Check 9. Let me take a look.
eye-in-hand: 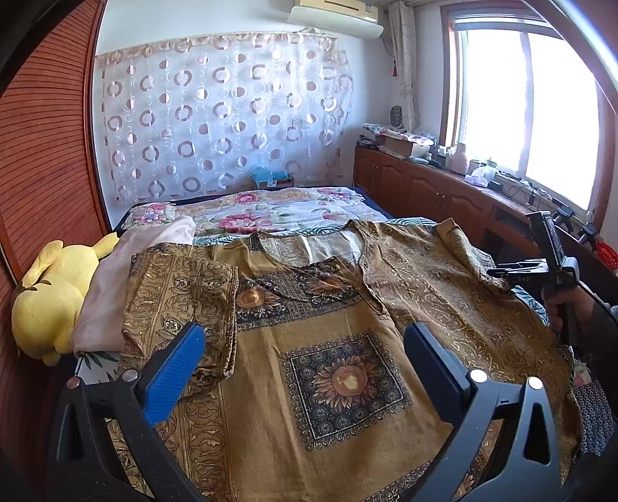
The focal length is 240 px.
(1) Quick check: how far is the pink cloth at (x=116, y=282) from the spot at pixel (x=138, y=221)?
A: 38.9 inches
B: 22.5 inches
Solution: A: 38.9 inches
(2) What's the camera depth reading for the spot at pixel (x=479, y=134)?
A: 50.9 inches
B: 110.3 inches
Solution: A: 50.9 inches
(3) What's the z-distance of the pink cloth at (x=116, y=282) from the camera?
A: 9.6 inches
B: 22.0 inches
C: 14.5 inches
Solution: A: 9.6 inches
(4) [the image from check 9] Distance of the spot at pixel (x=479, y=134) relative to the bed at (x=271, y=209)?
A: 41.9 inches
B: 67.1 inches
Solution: B: 67.1 inches
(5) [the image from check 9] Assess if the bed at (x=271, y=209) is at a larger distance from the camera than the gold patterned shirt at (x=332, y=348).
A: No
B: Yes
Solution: B: Yes
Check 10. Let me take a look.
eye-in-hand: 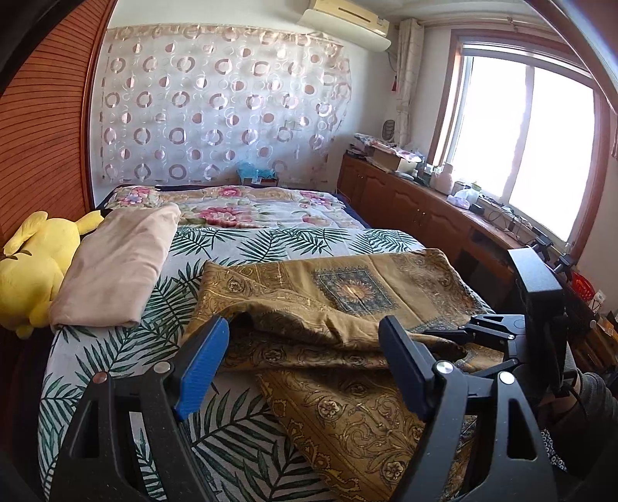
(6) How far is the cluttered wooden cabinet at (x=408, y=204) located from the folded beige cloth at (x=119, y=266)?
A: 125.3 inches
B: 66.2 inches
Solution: B: 66.2 inches
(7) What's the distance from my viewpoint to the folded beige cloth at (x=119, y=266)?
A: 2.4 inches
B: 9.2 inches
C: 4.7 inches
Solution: B: 9.2 inches
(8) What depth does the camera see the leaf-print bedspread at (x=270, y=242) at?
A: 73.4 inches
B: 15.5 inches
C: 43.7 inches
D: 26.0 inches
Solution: B: 15.5 inches
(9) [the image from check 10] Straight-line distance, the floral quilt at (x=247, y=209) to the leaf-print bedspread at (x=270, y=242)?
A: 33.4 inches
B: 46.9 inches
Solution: A: 33.4 inches
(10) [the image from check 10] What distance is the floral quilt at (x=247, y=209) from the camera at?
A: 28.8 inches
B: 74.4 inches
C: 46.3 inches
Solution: C: 46.3 inches
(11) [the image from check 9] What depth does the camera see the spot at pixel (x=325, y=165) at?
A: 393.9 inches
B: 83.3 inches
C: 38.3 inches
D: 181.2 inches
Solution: B: 83.3 inches
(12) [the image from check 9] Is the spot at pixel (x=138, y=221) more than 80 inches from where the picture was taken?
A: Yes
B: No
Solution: B: No
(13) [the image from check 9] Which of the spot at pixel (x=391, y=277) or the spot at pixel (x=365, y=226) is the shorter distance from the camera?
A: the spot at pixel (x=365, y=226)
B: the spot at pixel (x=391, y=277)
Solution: B: the spot at pixel (x=391, y=277)
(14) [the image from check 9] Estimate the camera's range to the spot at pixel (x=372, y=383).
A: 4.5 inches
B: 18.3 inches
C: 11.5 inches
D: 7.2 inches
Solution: D: 7.2 inches
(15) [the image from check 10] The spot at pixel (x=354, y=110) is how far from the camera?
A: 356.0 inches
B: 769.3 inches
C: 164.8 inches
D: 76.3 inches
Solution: D: 76.3 inches
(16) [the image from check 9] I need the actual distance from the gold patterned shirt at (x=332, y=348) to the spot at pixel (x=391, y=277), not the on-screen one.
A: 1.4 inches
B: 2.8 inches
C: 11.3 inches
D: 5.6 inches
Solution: D: 5.6 inches
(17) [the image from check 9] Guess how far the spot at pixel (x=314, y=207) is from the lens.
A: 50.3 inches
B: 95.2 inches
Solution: A: 50.3 inches
